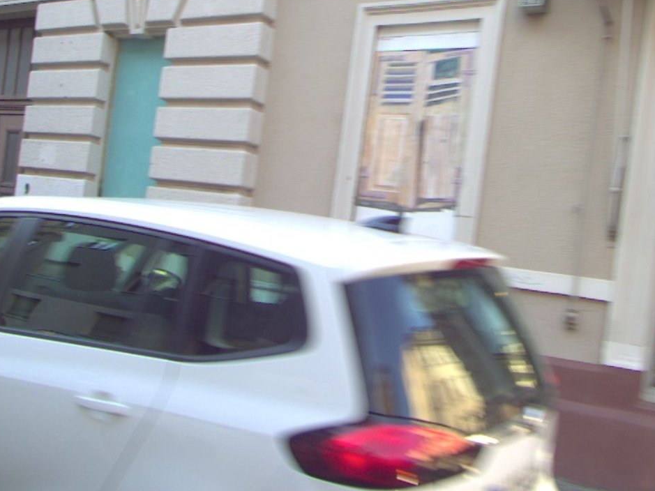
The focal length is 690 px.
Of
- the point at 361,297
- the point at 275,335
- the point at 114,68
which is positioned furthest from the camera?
the point at 114,68

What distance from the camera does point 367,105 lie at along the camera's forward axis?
6.34m

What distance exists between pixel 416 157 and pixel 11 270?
13.2 ft

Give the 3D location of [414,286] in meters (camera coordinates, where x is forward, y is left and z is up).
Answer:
(2.15, -0.27, -0.13)

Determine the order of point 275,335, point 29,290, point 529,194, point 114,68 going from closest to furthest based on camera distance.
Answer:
1. point 29,290
2. point 275,335
3. point 529,194
4. point 114,68

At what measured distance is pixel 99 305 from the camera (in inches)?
114

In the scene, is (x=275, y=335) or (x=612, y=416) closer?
(x=275, y=335)

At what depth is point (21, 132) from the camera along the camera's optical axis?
9.15m

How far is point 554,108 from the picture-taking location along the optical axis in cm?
544

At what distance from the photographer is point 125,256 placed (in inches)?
102

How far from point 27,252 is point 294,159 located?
13.6 feet

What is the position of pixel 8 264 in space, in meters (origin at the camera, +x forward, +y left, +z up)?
(2.79, 1.29, -0.08)

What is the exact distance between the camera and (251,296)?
2.18 m

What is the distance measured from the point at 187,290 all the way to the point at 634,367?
386 centimetres

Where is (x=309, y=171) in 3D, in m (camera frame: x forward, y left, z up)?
(6.55, 0.17, 0.67)

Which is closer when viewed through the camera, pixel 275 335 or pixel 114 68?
pixel 275 335

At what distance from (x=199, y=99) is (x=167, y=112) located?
0.45 meters

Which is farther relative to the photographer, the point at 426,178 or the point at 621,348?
the point at 426,178

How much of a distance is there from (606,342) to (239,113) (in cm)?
390

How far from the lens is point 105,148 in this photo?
26.6 ft

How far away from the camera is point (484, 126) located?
223 inches

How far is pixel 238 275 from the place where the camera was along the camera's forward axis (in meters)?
2.24

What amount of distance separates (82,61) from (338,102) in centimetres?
348
